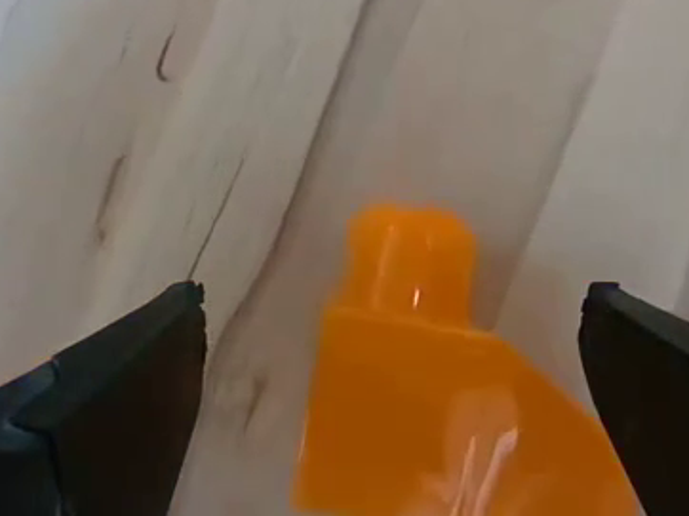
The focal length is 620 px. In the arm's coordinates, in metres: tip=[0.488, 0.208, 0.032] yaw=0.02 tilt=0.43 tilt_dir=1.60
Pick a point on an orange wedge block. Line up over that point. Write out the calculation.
Orange wedge block: at (455, 452)
Where the gripper would land: (396, 308)
Gap right in the image ~ 0.010 m
Gap up in the image ~ -0.026 m
Image right, in the arm's axes = (cos(yaw), sin(yaw)) = (cos(0.02), sin(0.02)) = (1.000, 0.020)
Image up, in the arm's axes = (-sin(yaw), cos(yaw)) = (-0.020, 1.000)
Move = gap right * image right + gap up * image up = 0.010 * (1.000, 0.020) + (-0.026) * (-0.020, 1.000) = (0.011, -0.026) m
Target = tip + move = (0.488, 0.208) + (0.011, -0.026) = (0.499, 0.182) m
Length of the move = sqrt(0.011**2 + (-0.026)**2) = 0.028 m
Lined up to begin with (within 0.02 m)? 0.028 >= 0.02, so no
